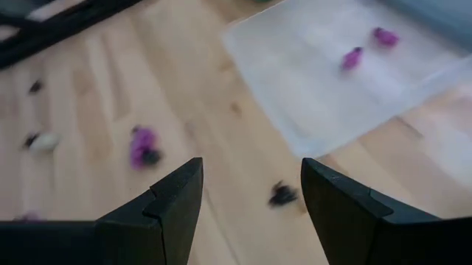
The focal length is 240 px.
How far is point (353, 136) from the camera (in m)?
0.265
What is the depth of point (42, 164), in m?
0.338
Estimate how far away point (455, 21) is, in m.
0.285
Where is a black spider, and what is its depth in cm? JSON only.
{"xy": [282, 193], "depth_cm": 25.1}
